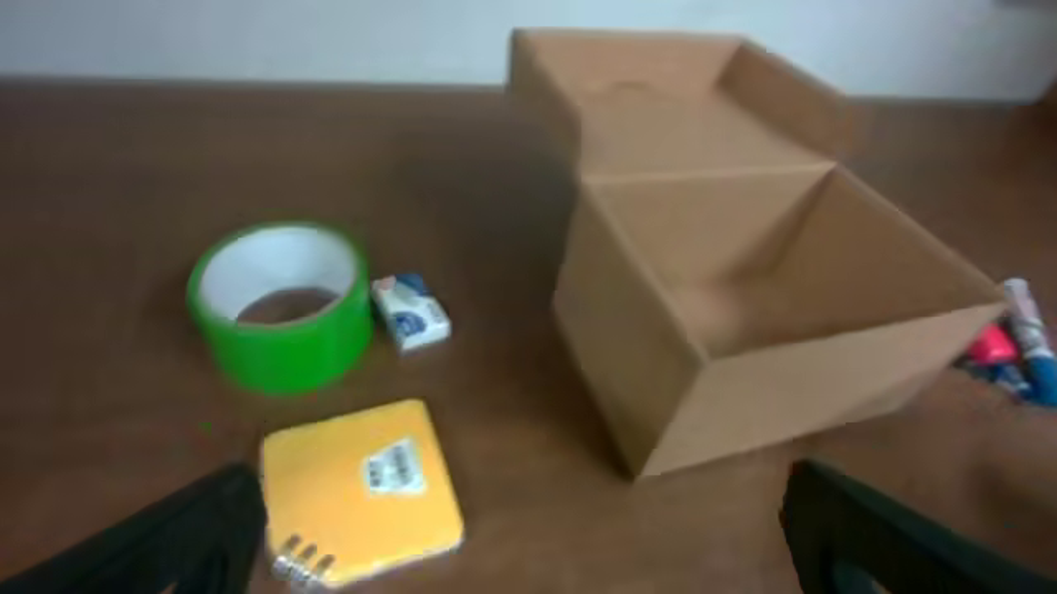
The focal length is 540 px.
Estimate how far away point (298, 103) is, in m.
0.52
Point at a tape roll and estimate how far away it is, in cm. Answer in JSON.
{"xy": [283, 306], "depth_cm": 33.6}
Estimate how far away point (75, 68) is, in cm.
49.8
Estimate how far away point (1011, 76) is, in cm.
77.8
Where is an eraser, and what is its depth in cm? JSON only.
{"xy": [410, 311], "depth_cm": 32.7}
